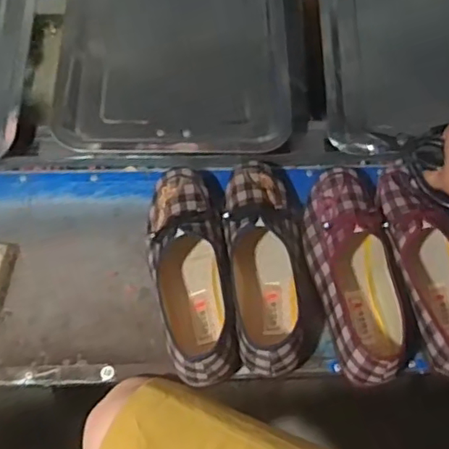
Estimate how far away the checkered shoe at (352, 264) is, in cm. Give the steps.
Opposite edges: (325, 172), (386, 382)
Real span across the line of sight ≈ 22.9 cm
Apparent span = √((386 - 325)² + (382 - 172)²) = 219 px
Focal length ≈ 570 px
Distance = focal length × real span / apparent span = 570 × 22.9 / 219 = 59.6 cm
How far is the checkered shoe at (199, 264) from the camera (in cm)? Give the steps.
Opposite edges: (177, 167), (202, 387)
Real span across the line of sight ≈ 23.1 cm
Apparent span = √((202 - 177)² + (387 - 167)²) = 221 px
Distance = focal length × real span / apparent span = 570 × 23.1 / 221 = 59.6 cm
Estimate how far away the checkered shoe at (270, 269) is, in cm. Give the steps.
Opposite edges: (254, 161), (278, 375)
Real span across the line of sight ≈ 22.7 cm
Apparent span = √((278 - 254)² + (375 - 161)²) = 215 px
Distance = focal length × real span / apparent span = 570 × 22.7 / 215 = 60.2 cm
